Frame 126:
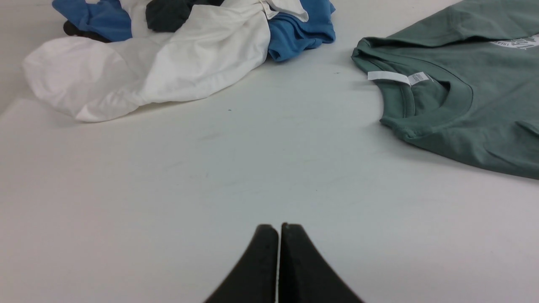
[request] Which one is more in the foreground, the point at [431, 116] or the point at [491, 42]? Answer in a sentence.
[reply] Of the point at [431, 116] and the point at [491, 42], nearest the camera position is the point at [431, 116].
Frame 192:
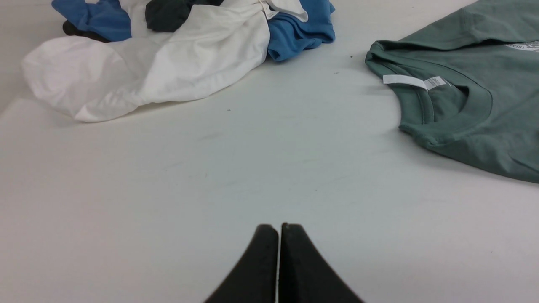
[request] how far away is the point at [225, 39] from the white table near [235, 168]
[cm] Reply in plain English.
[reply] Straight-line distance, the white table near [235, 168] to the point at [225, 39]: 20.3 centimeters.
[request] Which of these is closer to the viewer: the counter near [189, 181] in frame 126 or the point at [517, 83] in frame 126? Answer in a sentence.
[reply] Looking at the counter near [189, 181] in frame 126 and the point at [517, 83] in frame 126, what sits nearer the lens is the counter near [189, 181] in frame 126.
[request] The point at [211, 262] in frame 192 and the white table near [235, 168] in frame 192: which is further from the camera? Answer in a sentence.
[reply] Comparing the point at [211, 262] in frame 192 with the white table near [235, 168] in frame 192, the object at greater depth is the white table near [235, 168] in frame 192.
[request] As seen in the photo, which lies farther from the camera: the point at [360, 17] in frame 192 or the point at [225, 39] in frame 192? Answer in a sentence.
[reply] Checking the point at [360, 17] in frame 192 against the point at [225, 39] in frame 192, the farther from the camera turns out to be the point at [360, 17] in frame 192.
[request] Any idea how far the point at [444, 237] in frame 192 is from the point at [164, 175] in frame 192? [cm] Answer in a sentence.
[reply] The Euclidean distance from the point at [444, 237] in frame 192 to the point at [164, 175] in frame 192 measures 23.5 centimeters.
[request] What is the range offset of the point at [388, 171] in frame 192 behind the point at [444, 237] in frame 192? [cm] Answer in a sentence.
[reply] With the point at [444, 237] in frame 192 set to zero depth, the point at [388, 171] in frame 192 sits at 5.5 centimeters.
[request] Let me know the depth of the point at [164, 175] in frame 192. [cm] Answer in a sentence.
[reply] Looking through the camera, the point at [164, 175] in frame 192 is about 34.2 centimeters away.
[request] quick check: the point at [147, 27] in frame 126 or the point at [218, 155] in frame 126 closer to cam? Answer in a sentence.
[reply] Measured from the camera, the closer of the point at [147, 27] in frame 126 and the point at [218, 155] in frame 126 is the point at [218, 155] in frame 126.
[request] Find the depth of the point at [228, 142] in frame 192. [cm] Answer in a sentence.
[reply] Relative to the camera, the point at [228, 142] in frame 192 sits at a depth of 37.4 centimeters.
